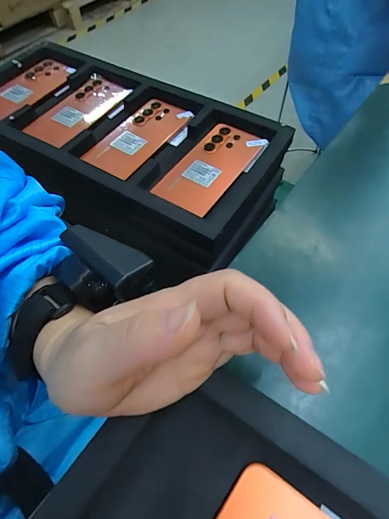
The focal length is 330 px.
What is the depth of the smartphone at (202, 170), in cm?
41.9
